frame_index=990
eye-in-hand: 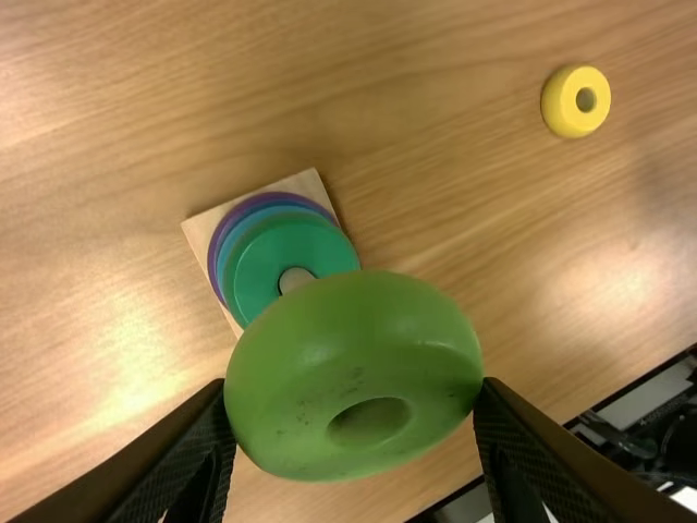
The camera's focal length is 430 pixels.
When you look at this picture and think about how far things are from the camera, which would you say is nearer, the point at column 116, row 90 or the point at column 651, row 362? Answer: point at column 116, row 90
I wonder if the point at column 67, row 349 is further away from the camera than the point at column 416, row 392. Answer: Yes
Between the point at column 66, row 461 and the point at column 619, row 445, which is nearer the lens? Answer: point at column 66, row 461
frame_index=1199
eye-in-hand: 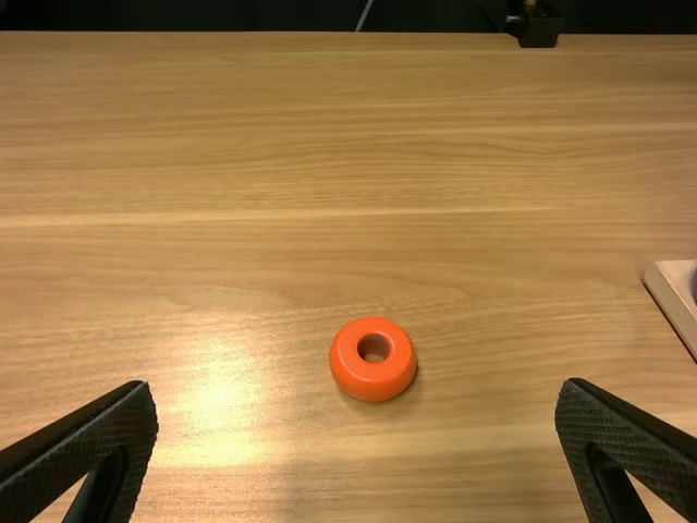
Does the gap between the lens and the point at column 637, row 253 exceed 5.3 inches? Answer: Yes
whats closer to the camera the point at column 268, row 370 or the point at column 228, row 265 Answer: point at column 268, row 370
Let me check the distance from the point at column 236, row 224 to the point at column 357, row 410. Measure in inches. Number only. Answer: 6.1
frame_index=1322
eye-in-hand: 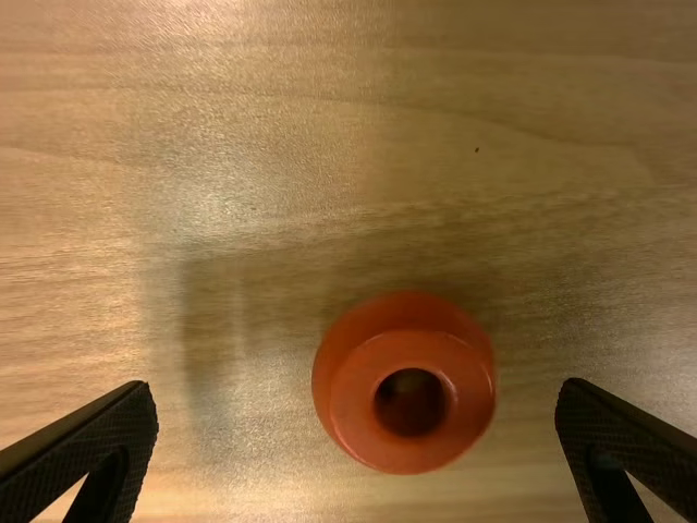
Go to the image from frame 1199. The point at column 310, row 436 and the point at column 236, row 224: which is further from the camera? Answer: point at column 236, row 224
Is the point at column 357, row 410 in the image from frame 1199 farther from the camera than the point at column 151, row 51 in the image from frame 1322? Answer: Yes
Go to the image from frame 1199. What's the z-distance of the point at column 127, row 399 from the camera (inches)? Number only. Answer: 2.9
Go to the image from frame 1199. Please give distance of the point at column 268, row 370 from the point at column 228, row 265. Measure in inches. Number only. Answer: 3.2
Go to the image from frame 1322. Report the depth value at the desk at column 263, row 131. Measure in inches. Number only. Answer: 3.8
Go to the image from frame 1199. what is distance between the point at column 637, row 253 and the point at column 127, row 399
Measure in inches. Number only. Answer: 12.4
